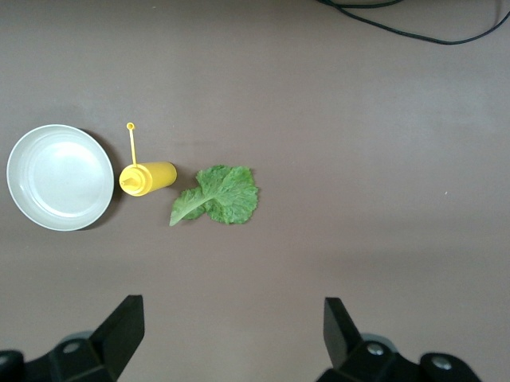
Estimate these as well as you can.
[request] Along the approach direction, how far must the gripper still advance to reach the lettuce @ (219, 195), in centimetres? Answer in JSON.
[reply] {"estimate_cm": 41}
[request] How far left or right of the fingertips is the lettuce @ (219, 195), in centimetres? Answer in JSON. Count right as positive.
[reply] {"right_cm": -5}
